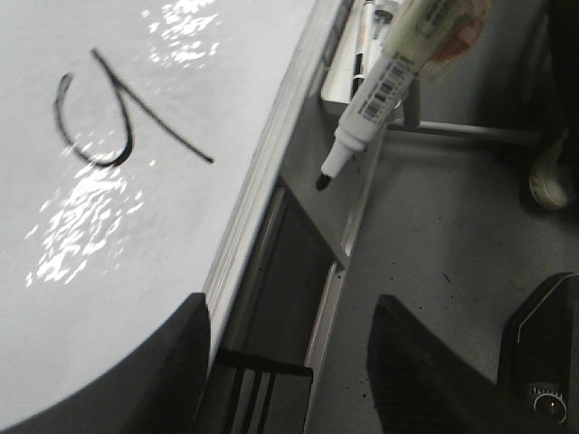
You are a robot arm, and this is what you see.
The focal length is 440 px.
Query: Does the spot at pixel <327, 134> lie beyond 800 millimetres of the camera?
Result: no
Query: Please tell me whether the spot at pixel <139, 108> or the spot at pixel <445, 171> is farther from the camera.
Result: the spot at pixel <445, 171>
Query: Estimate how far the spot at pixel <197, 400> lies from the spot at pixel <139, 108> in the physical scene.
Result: 191 millimetres
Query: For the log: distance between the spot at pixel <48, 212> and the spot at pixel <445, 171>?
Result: 1049 millimetres
